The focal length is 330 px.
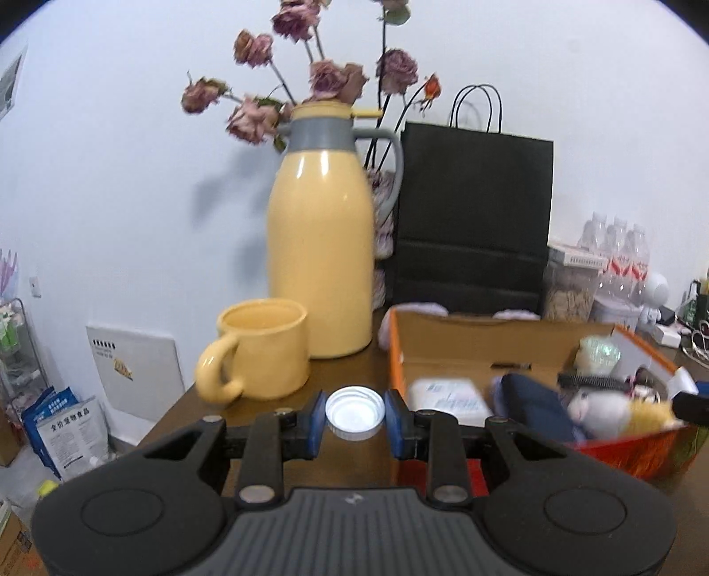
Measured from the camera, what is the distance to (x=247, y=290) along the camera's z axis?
2.303ft

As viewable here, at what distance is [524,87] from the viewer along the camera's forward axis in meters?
0.463

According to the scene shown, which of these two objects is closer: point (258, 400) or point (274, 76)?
point (258, 400)

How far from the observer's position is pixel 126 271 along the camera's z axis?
29.10 inches

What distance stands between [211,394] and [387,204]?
0.286 metres

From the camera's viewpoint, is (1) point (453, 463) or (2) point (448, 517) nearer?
(2) point (448, 517)

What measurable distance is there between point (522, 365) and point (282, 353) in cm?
30.0

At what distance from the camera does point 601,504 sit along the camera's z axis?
0.150 ft

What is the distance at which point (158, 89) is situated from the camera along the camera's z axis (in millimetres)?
549

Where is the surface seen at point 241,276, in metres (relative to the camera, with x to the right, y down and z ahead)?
(-0.252, -0.096, 0.692)

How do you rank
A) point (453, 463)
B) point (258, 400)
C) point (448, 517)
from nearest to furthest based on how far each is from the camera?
point (448, 517)
point (453, 463)
point (258, 400)

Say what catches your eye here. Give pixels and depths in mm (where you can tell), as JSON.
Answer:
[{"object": "pale yellow mug", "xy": [261, 350], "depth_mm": 302}, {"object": "dark brown wood-grain counter", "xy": [355, 368], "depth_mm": 389}, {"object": "yellow jug", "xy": [321, 253], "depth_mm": 366}, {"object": "white ribbed cap", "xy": [355, 412]}, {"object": "orange-rimmed box", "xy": [394, 350], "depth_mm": 275}, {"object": "black bag", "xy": [473, 222], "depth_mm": 485}]

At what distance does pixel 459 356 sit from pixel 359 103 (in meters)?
0.485

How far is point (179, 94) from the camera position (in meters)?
0.553

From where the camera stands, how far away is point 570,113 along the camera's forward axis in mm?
462

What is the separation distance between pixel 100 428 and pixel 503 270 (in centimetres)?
139.9

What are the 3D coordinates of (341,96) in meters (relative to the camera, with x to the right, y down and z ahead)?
(-0.018, -0.300, 0.368)

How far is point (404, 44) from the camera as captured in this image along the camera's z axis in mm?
469
